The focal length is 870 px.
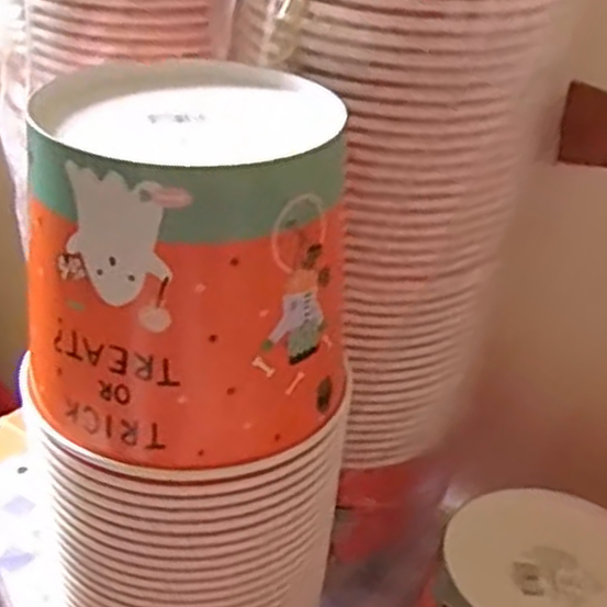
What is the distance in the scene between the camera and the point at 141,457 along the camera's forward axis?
1.236 feet

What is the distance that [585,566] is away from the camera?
0.51m

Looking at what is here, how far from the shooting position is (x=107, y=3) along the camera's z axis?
506 millimetres

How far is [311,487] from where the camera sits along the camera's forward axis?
1.509ft

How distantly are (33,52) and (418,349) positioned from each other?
285mm

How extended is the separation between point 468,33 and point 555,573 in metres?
0.30

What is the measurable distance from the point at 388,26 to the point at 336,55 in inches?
1.08

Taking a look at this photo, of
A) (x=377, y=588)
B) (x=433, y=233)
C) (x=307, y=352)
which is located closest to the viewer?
(x=307, y=352)

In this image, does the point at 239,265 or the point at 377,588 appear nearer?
the point at 239,265

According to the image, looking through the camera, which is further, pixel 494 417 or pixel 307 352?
pixel 494 417

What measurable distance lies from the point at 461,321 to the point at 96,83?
0.820 feet

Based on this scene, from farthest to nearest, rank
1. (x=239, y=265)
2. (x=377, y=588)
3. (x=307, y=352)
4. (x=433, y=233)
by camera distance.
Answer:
(x=377, y=588) → (x=433, y=233) → (x=307, y=352) → (x=239, y=265)

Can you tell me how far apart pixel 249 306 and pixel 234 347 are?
1.8 cm

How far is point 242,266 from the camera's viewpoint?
0.34 metres

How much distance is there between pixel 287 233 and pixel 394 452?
24.7 cm

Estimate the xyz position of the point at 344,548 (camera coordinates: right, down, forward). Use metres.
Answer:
(0.030, 0.176, 0.607)

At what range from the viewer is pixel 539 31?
1.442ft

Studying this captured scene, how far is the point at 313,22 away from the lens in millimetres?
437

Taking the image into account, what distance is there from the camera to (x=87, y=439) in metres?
0.38

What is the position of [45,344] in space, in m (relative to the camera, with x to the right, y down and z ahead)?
(-0.114, 0.018, 0.380)

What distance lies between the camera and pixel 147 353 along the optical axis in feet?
1.15

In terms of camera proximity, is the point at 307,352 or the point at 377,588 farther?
the point at 377,588

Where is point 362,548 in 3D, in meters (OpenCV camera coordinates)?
(0.043, 0.176, 0.607)
